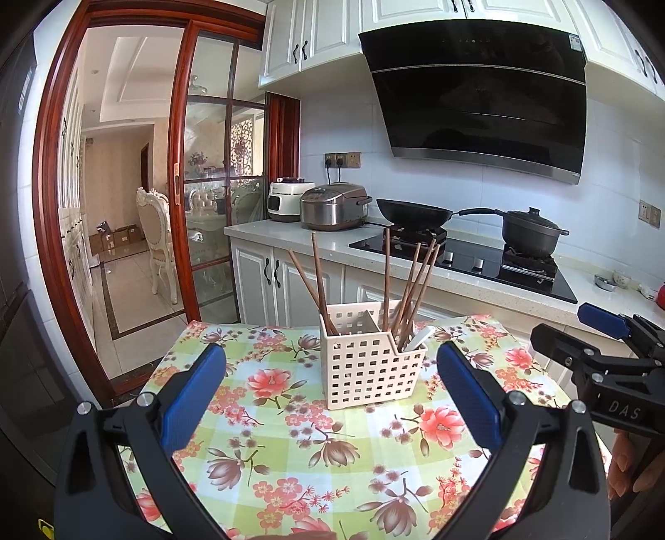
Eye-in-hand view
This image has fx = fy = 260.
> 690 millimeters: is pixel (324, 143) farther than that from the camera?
Yes.
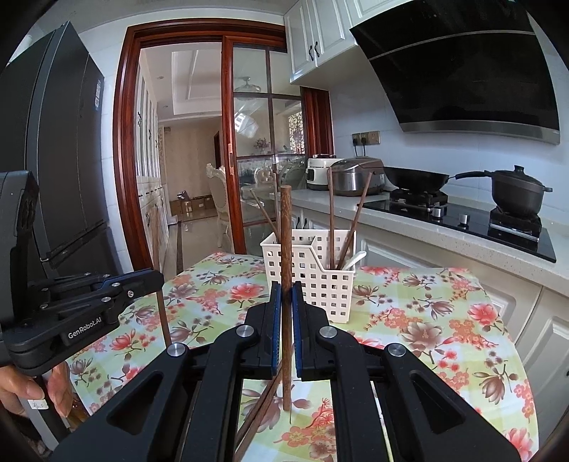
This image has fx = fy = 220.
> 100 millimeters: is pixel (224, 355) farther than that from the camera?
No.
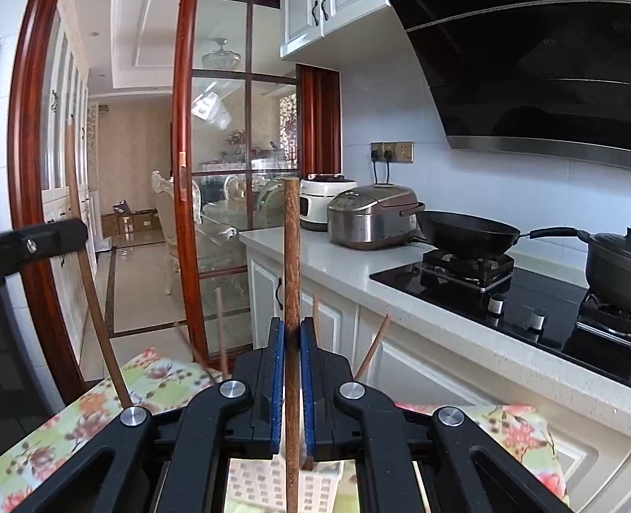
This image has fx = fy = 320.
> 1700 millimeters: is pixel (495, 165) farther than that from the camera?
No.
